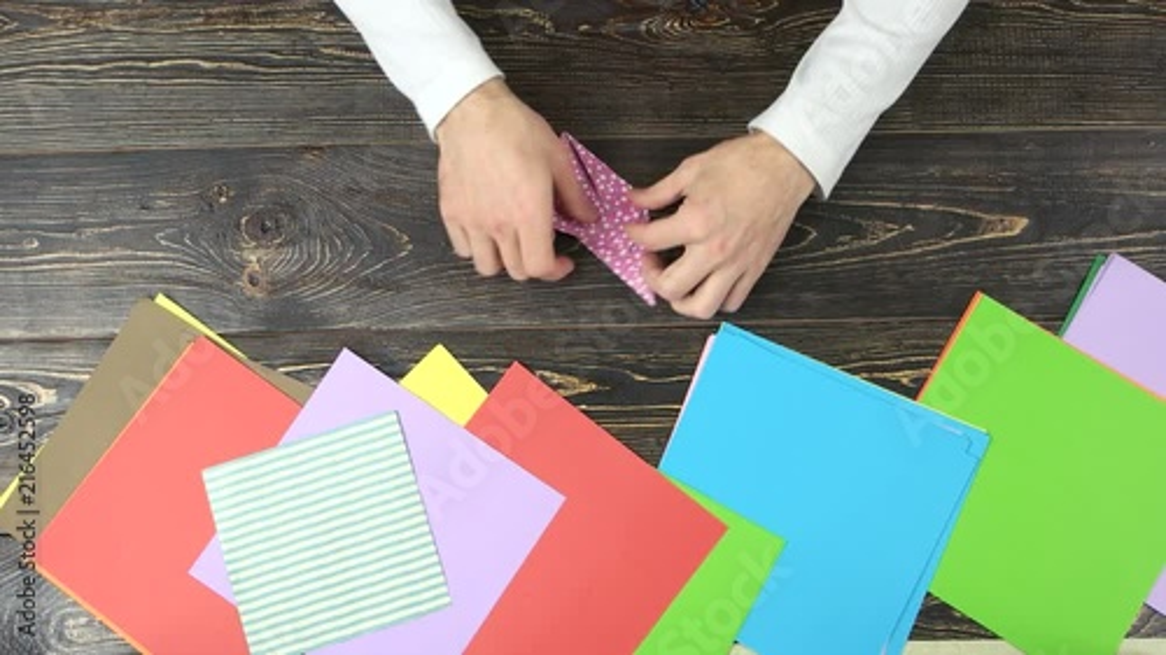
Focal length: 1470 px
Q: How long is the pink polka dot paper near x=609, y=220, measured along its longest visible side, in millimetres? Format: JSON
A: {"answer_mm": 143}
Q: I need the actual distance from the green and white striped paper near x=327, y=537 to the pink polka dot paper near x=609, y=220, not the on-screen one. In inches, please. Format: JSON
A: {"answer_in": 12.4}
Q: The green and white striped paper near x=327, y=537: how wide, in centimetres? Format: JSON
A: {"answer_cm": 15.3}
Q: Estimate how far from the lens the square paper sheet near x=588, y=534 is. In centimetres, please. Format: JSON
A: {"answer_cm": 108.2}
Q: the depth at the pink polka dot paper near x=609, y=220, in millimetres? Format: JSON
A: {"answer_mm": 1113}
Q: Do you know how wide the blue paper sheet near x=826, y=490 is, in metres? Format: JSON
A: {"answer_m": 0.223}
